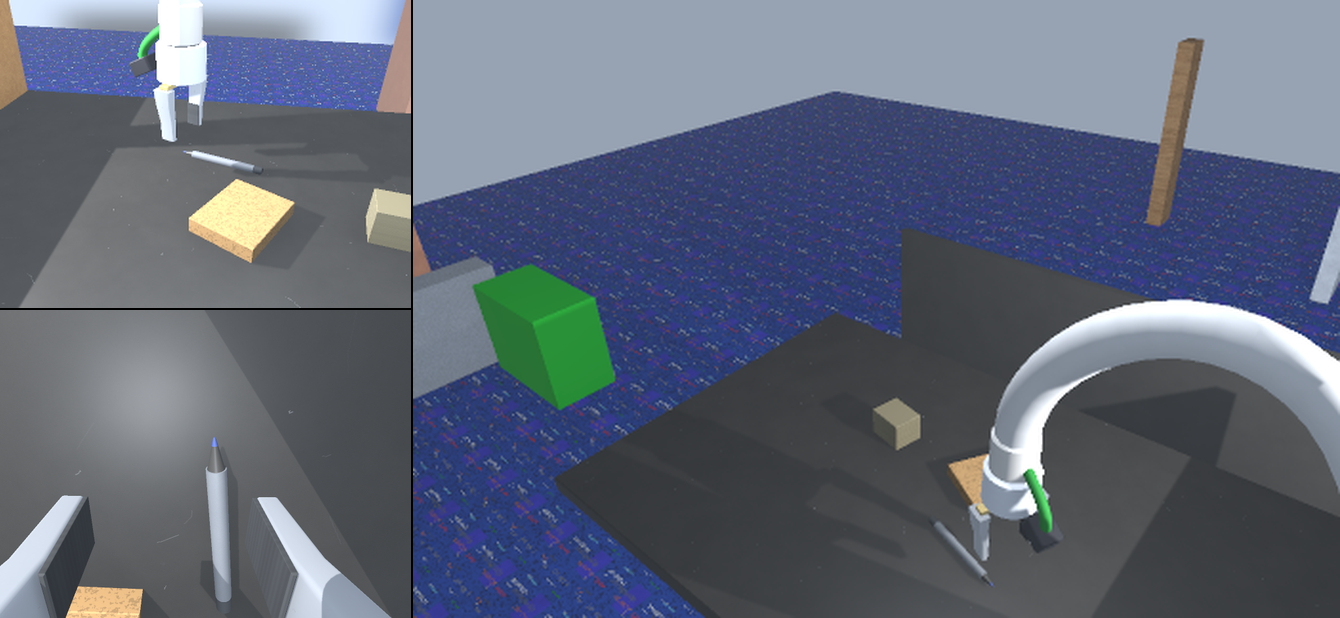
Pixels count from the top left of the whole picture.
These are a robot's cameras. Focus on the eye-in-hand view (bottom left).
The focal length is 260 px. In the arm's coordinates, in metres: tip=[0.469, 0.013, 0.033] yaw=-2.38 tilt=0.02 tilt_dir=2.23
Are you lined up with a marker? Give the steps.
Marker: pixel (219, 527)
Where the gripper would land: (172, 457)
Gap right in the picture ~ 0.029 m
Gap up in the picture ~ -0.040 m
Picture right, in the arm's axes = (cos(yaw), sin(yaw)) = (cos(-2.38), sin(-2.38)) = (-0.724, -0.690)
Picture up, in the arm's axes = (-sin(yaw), cos(yaw)) = (0.690, -0.724)
Move = gap right * picture right + gap up * picture up = 0.029 * (-0.724, -0.690) + (-0.040) * (0.690, -0.724) = (-0.049, 0.009) m
Goal = tip + move = (0.469, 0.013) + (-0.049, 0.009) = (0.420, 0.022) m
Distance to move = sqrt((-0.049)**2 + 0.009**2) = 0.050 m
Lined up (within 0.02 m)? 0.050 >= 0.02, so no
